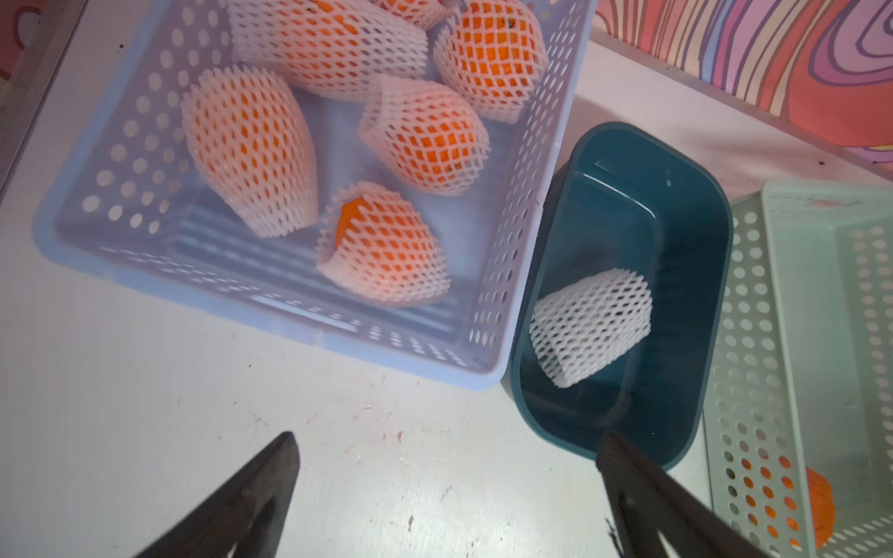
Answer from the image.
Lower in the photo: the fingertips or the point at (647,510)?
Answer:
the point at (647,510)
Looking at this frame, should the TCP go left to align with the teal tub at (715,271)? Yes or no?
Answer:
no
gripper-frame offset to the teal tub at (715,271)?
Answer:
right: 0.231m, down: 0.031m, forward: 0.178m
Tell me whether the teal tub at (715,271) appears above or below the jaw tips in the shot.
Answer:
above
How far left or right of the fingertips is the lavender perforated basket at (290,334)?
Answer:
left: 0.085m
